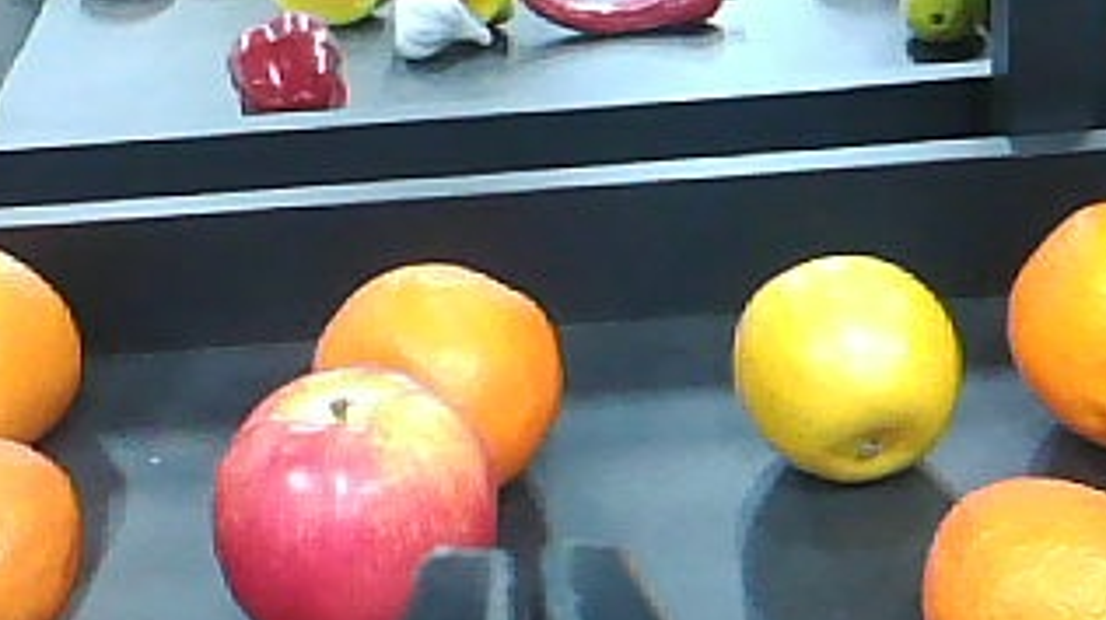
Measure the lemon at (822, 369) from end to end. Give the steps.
Real span ≈ 8.2 cm
Edge pixels: (733, 369), (960, 369)
Apparent span = 960 − 733 = 227 px
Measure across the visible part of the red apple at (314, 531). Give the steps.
Real span ≈ 9.2 cm
Edge pixels: (239, 603), (448, 406)
Apparent span = √((448 − 239)² + (603 − 406)²) = 287 px
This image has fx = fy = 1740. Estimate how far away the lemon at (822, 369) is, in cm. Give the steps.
Distance from the camera = focal length × real span / apparent span = 1740 × 8.2 / 227 = 62.9 cm
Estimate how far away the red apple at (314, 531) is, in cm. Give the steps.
Distance from the camera = focal length × real span / apparent span = 1740 × 9.2 / 287 = 55.8 cm
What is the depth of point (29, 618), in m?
0.587
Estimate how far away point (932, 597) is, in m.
0.521
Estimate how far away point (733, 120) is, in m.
0.881
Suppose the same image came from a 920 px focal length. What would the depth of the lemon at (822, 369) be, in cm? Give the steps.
Distance from the camera = focal length × real span / apparent span = 920 × 8.2 / 227 = 33.2 cm
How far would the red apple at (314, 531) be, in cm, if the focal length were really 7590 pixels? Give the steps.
Distance from the camera = focal length × real span / apparent span = 7590 × 9.2 / 287 = 243.3 cm
